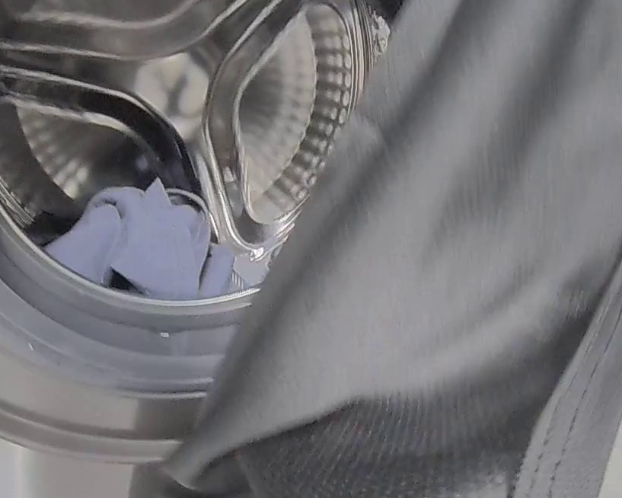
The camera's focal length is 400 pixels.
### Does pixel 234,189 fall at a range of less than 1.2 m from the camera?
Yep.

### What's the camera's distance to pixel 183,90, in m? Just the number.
0.420

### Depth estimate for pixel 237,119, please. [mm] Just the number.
454

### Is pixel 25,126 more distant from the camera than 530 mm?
Nope.

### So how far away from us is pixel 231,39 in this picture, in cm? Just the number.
41.3

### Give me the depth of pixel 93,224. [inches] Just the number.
12.3

